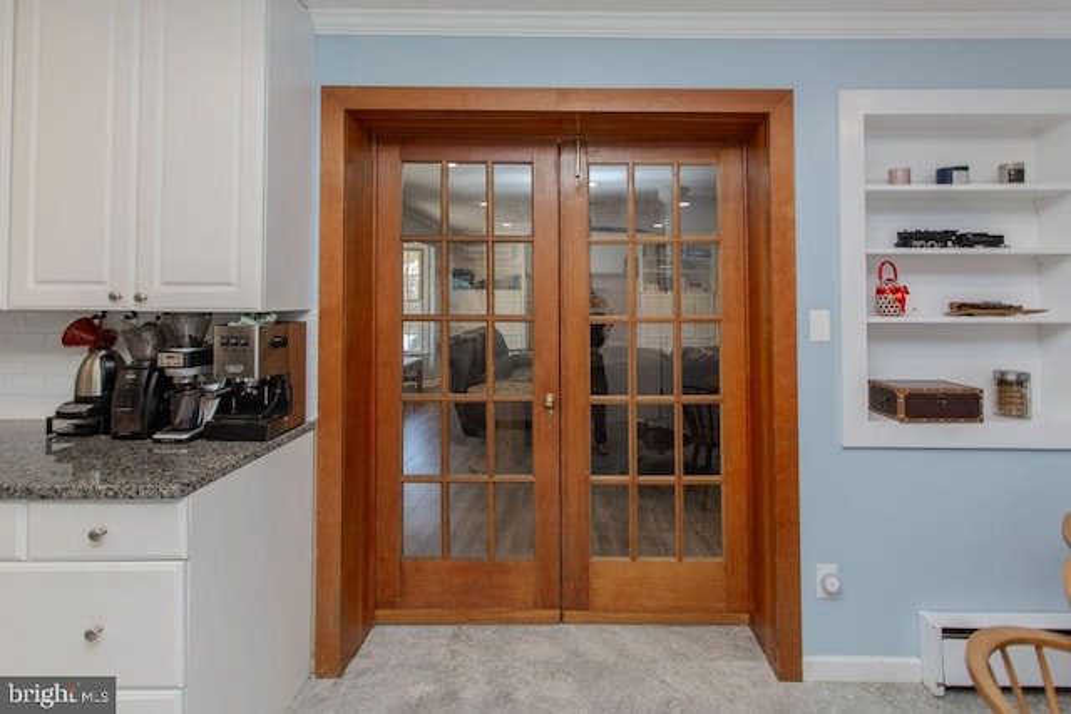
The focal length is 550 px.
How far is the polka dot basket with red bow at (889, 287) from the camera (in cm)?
215.8
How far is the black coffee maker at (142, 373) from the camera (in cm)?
183.3
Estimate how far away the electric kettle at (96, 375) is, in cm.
202.3
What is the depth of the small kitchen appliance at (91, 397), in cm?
199.1
